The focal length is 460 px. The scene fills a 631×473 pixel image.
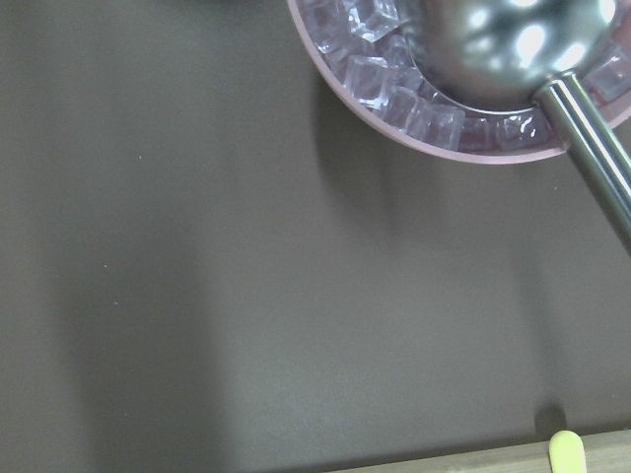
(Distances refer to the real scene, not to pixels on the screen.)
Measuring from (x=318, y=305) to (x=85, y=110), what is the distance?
199 mm

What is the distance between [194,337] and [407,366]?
14.4cm

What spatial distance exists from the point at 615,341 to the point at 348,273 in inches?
7.51

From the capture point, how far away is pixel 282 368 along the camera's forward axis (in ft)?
1.003

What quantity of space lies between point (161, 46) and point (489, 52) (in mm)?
205

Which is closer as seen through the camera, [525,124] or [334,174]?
[525,124]

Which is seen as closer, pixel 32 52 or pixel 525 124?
pixel 525 124

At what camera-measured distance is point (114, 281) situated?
0.301 metres

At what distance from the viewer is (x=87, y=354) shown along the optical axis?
30.1 cm

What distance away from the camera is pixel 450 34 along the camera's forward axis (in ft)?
0.714

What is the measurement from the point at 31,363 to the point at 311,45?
0.885 feet

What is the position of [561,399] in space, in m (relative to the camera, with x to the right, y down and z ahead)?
(0.168, 0.113, 0.313)

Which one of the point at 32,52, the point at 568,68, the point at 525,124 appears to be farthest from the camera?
the point at 32,52

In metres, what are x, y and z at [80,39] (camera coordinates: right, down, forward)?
(-0.153, -0.127, 0.295)

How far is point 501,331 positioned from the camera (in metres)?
0.310

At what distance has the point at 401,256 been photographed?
1.005 ft

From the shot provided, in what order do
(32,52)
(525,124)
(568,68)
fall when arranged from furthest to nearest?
1. (32,52)
2. (525,124)
3. (568,68)

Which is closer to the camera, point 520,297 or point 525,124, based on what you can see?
point 525,124

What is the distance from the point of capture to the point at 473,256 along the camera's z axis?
308mm

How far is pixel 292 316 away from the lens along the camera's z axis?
0.305 meters

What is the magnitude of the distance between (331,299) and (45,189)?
0.658 feet

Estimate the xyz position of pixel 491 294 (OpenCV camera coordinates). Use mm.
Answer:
(119, 40, 309)

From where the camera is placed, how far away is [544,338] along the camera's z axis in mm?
311
